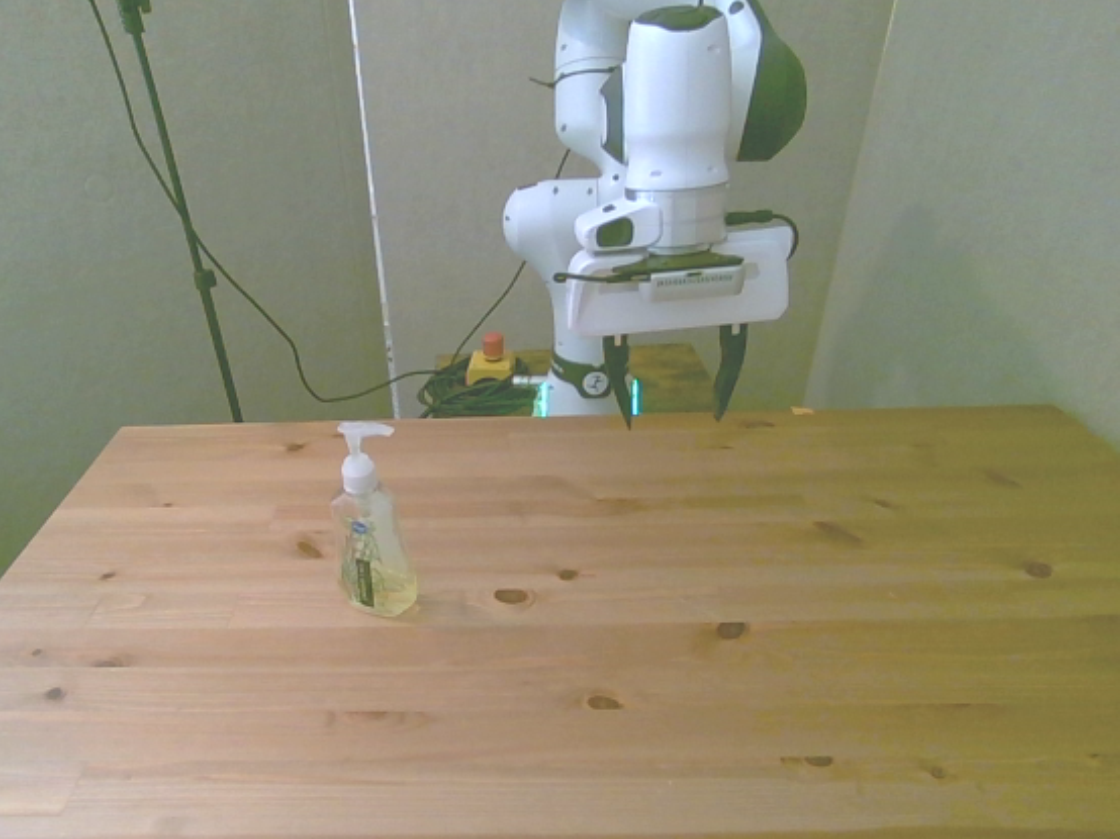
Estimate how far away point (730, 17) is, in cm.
73.8
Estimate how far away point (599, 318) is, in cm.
71.2
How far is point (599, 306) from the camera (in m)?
0.707
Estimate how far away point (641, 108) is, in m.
0.626
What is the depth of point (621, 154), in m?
0.695
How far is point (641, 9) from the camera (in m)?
0.815
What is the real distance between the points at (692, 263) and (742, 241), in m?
0.049
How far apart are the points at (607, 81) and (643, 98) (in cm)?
9.1
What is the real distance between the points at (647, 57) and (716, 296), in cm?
20.3
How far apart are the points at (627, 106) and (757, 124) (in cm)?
13.2
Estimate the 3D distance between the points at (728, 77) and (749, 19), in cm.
16.8
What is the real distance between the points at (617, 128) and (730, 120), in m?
0.096
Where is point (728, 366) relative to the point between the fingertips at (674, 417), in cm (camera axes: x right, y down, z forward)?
4.2, -4.4, -3.5
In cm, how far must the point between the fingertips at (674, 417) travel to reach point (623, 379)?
7.1
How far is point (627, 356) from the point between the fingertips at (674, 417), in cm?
8.5
